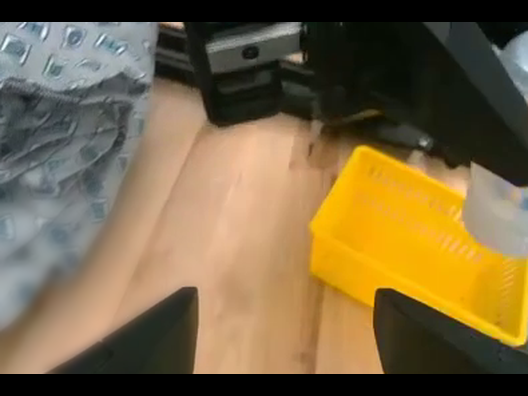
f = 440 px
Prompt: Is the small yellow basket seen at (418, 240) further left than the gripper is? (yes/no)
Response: no

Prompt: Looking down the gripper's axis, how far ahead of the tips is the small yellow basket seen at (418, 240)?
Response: 25 cm

